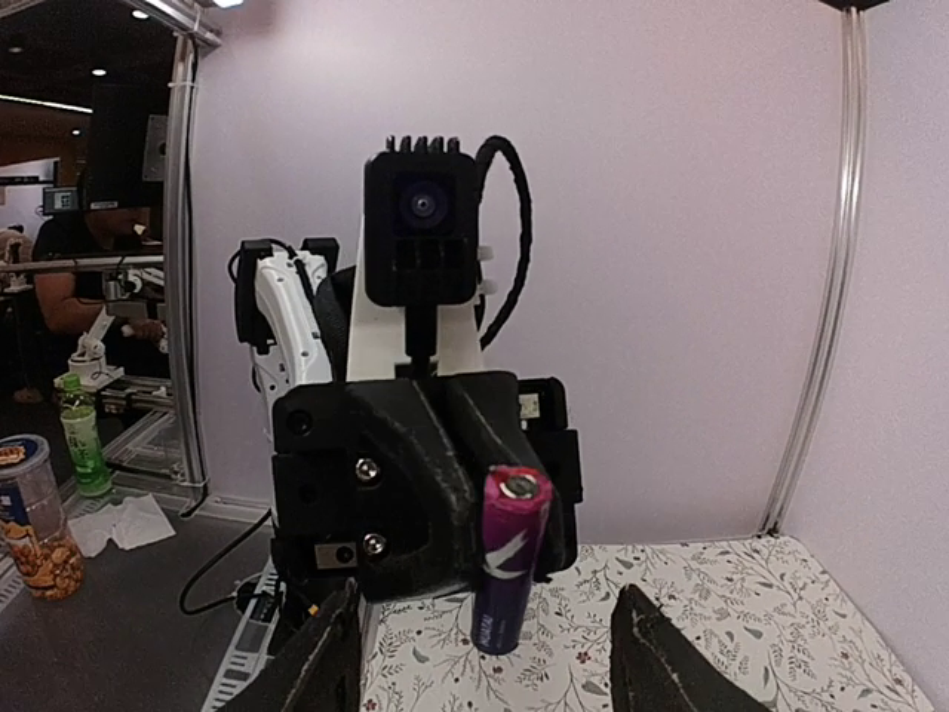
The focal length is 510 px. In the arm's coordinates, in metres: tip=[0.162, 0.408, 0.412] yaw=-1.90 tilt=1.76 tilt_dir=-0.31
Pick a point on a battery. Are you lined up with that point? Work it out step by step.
Battery: pixel (509, 571)
Spot straight below the gripper: (482, 611)
Error right in the image ≈ 0.003 m
Error up in the image ≈ -0.014 m (as if seen from straight overhead; perspective puts the point's pixel above the landing spot)
Image right, in the arm's axes = (cos(yaw), sin(yaw)) = (cos(-1.90), sin(-1.90)) = (-0.323, -0.946)
Image up, in the arm's axes = (-sin(yaw), cos(yaw)) = (0.946, -0.323)
Move = error right × image right + error up × image up = 0.003 × (-0.323, -0.946) + (-0.014) × (0.946, -0.323) = (-0.014, 0.002) m
New position = tip + move = (0.162, 0.408) + (-0.014, 0.002) = (0.148, 0.410) m
Length of the move = √((-0.014)² + 0.002²) = 0.014 m
Lined up (within 0.02 m)? 0.014 < 0.02, so yes
